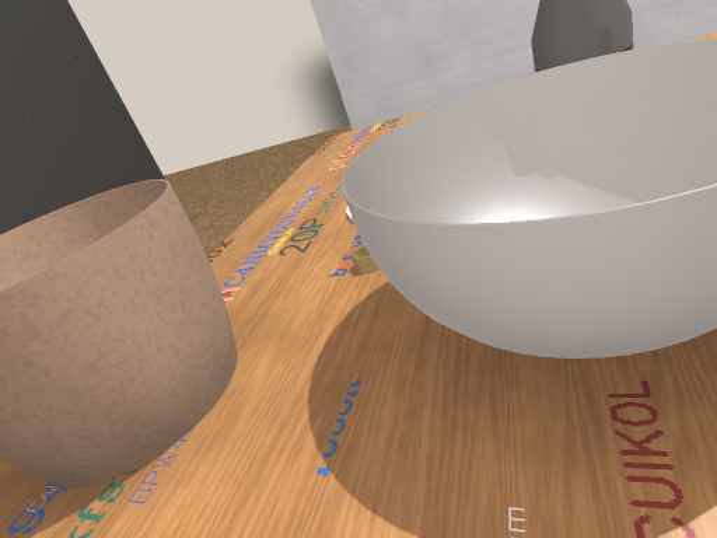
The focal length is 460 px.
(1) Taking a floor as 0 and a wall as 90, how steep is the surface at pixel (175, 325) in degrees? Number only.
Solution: 85
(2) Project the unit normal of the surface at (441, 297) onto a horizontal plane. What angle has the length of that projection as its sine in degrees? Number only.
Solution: 77
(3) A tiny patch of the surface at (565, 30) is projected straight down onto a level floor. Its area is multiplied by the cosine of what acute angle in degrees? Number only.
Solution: 70
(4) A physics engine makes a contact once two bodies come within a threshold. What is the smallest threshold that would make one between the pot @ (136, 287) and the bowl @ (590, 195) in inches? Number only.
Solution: 3
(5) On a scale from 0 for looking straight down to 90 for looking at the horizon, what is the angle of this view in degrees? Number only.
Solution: 63
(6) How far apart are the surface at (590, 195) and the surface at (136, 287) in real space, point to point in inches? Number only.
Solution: 8
